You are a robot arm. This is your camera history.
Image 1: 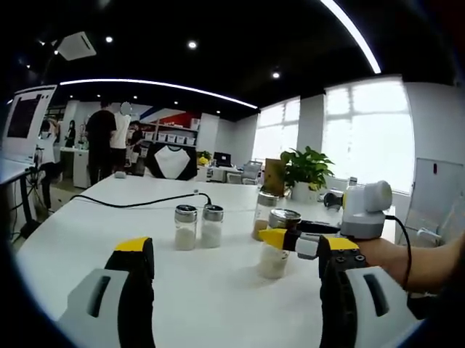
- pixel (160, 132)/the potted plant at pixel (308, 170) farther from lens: Pixel (160, 132).
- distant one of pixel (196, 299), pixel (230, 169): Pixel (230, 169).
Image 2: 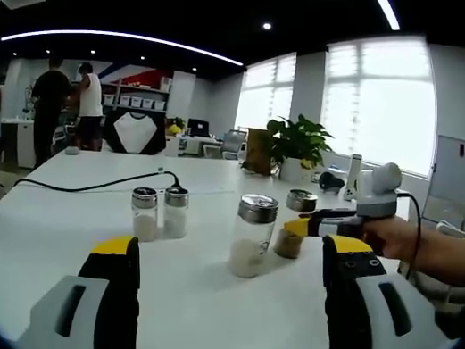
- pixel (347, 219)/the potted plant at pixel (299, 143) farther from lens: The potted plant at pixel (299, 143).
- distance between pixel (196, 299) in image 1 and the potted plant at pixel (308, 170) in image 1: 0.87 meters.
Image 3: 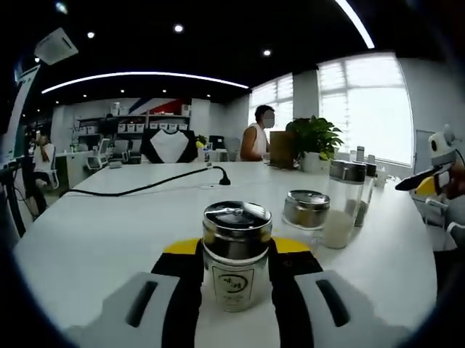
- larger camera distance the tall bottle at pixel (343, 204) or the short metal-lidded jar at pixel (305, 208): The tall bottle.
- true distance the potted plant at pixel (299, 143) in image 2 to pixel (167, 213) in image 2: 0.77 meters.
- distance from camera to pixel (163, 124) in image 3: 4.11 meters.
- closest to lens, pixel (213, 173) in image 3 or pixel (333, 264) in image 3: Pixel (333, 264) in image 3.
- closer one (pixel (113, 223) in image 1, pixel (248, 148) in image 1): Pixel (113, 223) in image 1.
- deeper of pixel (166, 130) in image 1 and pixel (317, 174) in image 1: Pixel (166, 130) in image 1.
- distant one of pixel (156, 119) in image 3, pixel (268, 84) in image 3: Pixel (156, 119) in image 3.
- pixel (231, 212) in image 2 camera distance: 0.49 meters.
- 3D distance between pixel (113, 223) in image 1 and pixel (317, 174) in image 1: 0.99 meters.
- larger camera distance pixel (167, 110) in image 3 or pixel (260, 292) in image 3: Pixel (167, 110) in image 3.
